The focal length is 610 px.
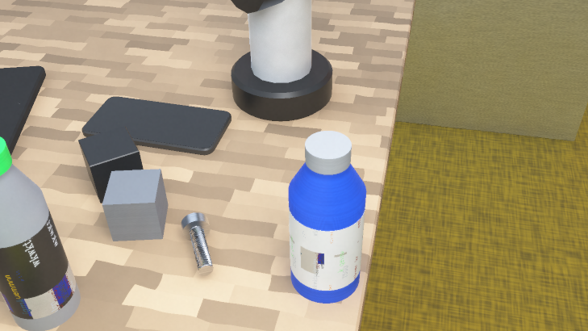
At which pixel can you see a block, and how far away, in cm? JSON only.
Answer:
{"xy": [109, 157], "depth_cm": 52.2}

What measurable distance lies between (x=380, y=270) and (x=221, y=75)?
720mm

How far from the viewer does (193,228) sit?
1.615ft

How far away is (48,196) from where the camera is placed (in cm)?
54.9

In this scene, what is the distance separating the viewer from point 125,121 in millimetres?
625

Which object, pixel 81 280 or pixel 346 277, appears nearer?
pixel 346 277

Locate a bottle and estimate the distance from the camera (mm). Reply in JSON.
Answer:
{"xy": [16, 236], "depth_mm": 379}

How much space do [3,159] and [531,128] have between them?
149.8 centimetres

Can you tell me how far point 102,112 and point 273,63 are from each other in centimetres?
19.0

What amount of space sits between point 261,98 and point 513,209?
39.06 inches

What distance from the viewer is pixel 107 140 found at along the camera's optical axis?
1.775 ft

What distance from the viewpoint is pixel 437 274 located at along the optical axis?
128.2cm

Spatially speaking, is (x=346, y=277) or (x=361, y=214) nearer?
(x=361, y=214)

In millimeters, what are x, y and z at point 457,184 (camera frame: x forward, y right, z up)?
(1499, 401, -46)

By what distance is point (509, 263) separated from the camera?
130.1 centimetres

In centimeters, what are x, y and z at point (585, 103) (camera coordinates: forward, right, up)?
(154.3, 73.4, 15.5)

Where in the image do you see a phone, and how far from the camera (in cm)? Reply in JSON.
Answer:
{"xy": [161, 124], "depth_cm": 61.9}

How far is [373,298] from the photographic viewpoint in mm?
1235

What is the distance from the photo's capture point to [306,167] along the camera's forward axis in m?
0.399
